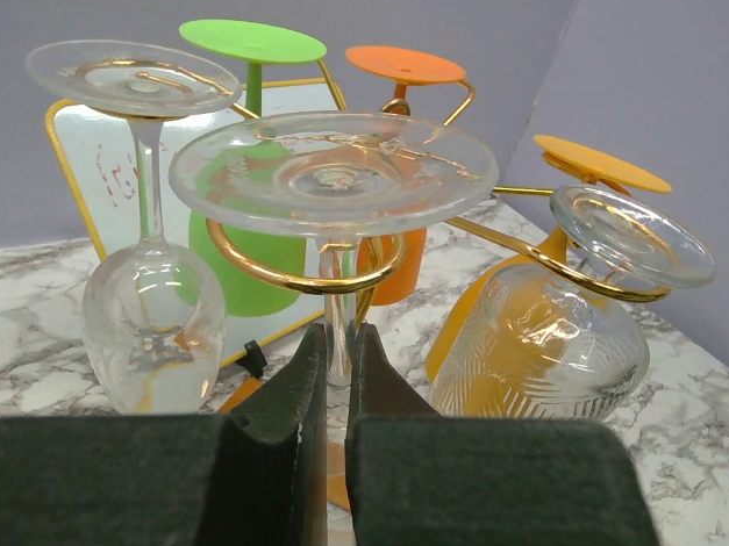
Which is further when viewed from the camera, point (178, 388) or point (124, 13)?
point (124, 13)

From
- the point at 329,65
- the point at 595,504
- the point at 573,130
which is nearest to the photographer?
the point at 595,504

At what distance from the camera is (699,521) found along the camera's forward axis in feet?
1.485

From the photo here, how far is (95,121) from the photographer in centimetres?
40.8

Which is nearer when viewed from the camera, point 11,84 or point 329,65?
point 11,84

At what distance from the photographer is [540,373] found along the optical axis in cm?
15.8

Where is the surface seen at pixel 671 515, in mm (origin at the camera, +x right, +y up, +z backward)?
(311, -246, -452)

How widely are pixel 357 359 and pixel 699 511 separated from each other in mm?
544

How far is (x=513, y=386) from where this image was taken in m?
0.166

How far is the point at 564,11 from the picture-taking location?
32.26 inches

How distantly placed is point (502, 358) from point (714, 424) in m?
0.585

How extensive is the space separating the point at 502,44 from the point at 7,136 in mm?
749

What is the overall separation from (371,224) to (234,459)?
0.188ft

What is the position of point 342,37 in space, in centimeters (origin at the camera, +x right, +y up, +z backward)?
(-3.1, 33.4, -64.7)

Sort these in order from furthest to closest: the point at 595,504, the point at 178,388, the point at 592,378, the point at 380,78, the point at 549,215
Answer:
1. the point at 549,215
2. the point at 380,78
3. the point at 178,388
4. the point at 592,378
5. the point at 595,504

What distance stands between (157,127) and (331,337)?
108mm

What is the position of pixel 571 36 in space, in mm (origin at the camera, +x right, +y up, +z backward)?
(383, 438, -836)

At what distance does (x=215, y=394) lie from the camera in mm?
467

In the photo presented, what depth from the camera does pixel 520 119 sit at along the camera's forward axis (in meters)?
0.935

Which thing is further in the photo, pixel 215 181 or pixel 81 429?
pixel 215 181

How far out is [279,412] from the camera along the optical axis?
7.9 cm

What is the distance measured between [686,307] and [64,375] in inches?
34.73

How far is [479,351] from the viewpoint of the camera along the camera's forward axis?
7.02 inches
